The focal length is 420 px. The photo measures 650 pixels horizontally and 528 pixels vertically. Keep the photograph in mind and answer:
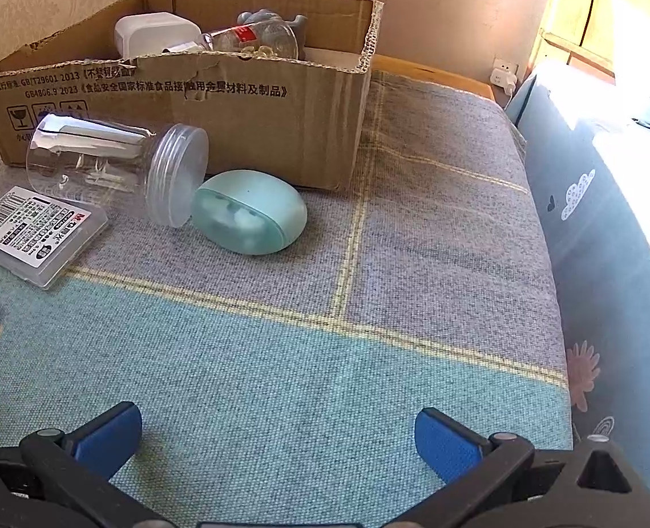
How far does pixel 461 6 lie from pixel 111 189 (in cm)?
138.2

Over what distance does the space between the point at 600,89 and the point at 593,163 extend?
16.64 inches

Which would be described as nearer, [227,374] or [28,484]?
[28,484]

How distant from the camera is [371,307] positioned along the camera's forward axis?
0.631ft

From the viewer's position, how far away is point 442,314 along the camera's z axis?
0.20 meters

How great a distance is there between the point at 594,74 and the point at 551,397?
125.6 cm

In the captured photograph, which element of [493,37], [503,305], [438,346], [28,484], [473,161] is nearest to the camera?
[28,484]

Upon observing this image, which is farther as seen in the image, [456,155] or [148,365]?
[456,155]

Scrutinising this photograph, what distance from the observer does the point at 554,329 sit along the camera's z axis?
19.9 cm

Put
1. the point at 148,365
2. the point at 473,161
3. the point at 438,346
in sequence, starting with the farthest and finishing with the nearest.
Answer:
1. the point at 473,161
2. the point at 438,346
3. the point at 148,365

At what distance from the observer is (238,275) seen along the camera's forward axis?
0.20m

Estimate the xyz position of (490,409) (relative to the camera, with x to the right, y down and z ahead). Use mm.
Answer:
(72, 59, 164)

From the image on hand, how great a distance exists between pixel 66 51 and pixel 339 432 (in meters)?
0.35

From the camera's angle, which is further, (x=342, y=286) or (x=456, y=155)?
(x=456, y=155)

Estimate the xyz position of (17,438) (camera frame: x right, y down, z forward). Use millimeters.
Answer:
(-120, 67, 125)

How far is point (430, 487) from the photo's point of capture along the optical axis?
139 mm

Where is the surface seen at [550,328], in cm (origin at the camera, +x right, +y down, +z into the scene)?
(11.9, 3.0, 19.9)

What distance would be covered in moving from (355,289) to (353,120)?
8.3cm

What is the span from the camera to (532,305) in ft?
0.68

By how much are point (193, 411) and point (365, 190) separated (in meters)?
0.16

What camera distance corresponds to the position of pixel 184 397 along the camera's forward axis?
0.497 ft

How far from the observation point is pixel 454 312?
197 millimetres

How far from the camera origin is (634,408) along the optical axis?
1.420 feet
